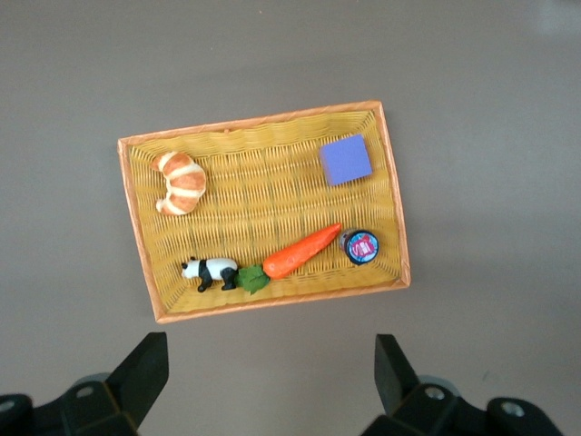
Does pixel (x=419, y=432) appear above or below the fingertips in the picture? below
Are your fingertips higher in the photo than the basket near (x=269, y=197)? no
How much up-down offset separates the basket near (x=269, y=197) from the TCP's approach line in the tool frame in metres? 0.065 up
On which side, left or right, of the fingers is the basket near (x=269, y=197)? left
